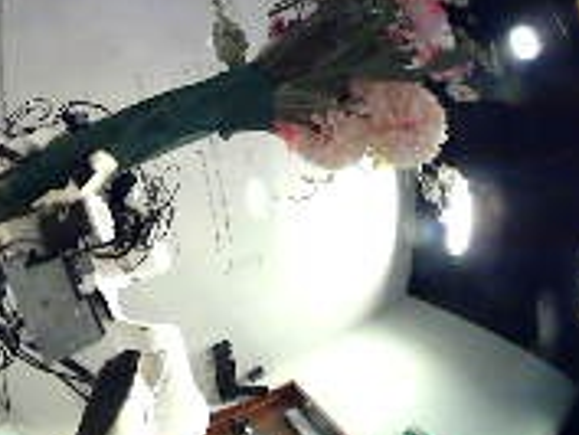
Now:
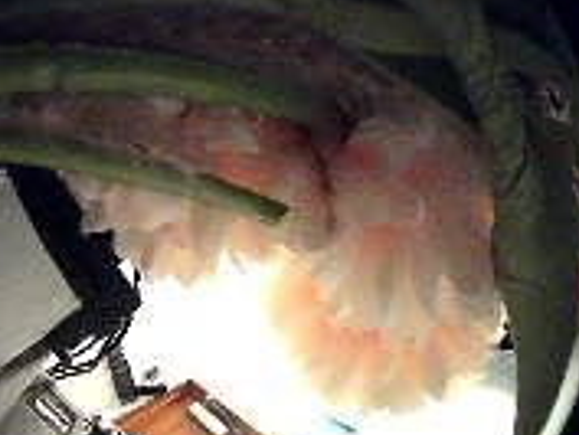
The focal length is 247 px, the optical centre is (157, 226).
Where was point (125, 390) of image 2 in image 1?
[228, 388]
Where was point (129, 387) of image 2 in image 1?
[231, 385]
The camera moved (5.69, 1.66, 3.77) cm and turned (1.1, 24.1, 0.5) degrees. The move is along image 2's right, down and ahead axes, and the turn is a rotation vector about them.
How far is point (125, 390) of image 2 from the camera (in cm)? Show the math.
In image 1: (228, 388)
Lens distortion: too large to triangulate
Depth by eye ≈ 127.1 cm
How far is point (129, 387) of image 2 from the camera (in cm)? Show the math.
In image 1: (231, 385)
Lens distortion: too large to triangulate
Depth by eye ≈ 127.6 cm
